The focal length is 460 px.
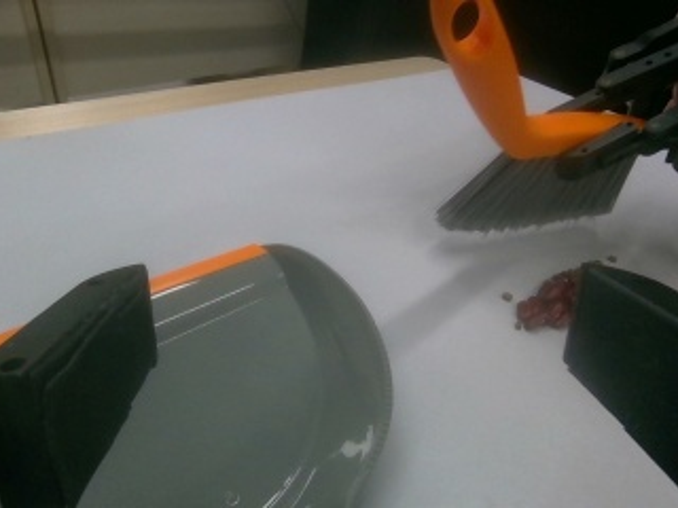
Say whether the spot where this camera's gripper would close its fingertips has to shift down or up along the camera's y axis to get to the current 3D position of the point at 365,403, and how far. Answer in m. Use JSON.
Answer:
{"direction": "down", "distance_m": 0.056}

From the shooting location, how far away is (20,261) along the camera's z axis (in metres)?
0.228

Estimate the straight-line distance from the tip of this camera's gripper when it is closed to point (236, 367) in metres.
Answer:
0.108

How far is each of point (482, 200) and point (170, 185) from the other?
202 mm

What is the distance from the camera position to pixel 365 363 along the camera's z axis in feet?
0.641

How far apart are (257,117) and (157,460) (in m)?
0.316

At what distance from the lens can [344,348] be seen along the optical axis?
0.679 feet

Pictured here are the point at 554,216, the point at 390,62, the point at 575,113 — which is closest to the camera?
the point at 575,113

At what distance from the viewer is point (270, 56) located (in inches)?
65.95

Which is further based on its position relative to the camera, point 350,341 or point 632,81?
point 632,81

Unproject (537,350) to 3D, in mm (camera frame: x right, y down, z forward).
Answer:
(102, 50, 243)

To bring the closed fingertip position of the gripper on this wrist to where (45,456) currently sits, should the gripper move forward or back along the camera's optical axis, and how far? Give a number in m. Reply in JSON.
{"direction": "back", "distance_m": 0.058}

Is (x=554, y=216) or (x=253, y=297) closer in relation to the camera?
(x=253, y=297)

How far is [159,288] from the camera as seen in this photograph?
0.224m

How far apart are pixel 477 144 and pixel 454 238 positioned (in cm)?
16.8

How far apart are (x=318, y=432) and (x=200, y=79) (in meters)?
1.593

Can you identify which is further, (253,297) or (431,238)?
(431,238)

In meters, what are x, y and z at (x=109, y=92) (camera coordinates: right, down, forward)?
(-0.709, -0.500, 1.374)

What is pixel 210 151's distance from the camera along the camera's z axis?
349 mm

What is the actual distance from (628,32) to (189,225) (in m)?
0.877

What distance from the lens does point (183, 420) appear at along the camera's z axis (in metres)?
0.177

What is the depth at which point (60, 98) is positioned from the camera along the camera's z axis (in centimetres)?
128.5

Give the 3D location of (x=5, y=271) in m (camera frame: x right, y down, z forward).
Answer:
(-0.168, 0.009, 0.221)

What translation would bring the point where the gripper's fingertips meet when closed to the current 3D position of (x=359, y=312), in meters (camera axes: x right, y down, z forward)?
(0.005, 0.018, 0.089)

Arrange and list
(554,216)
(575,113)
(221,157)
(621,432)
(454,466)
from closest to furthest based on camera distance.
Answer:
(454,466)
(621,432)
(575,113)
(554,216)
(221,157)

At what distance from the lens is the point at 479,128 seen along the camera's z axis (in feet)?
1.560

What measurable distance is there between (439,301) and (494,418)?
0.072 meters
